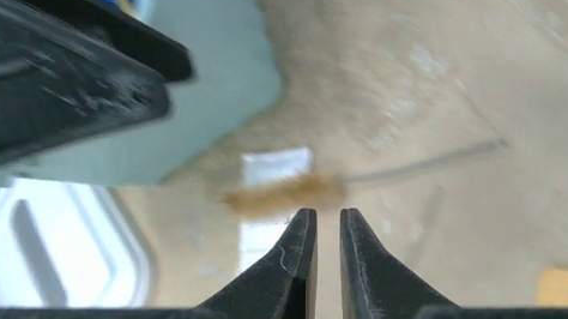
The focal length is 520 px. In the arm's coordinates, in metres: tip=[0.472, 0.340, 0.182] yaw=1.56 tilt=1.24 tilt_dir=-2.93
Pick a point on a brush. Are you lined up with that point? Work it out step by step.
Brush: at (314, 188)
Where the gripper would land, going straight down: (498, 263)
Offset right in the image ≈ -0.123 m
Offset up in the image ≈ 0.058 m
Image right, in the arm's axes = (cos(yaw), sin(yaw)) = (cos(1.56), sin(1.56)) = (0.011, 1.000)
Image up, in the arm's axes = (-sin(yaw), cos(yaw)) = (-1.000, 0.011)
Move = offset right × image right + offset up × image up = -0.123 × (0.011, 1.000) + 0.058 × (-1.000, 0.011) = (-0.059, -0.122) m
New position = tip + move = (0.472, 0.340) + (-0.059, -0.122) = (0.413, 0.218) m
Length of the move = √((-0.059)² + (-0.122)²) = 0.136 m
Lined up (within 0.02 m)? 0.136 ≥ 0.02, so no
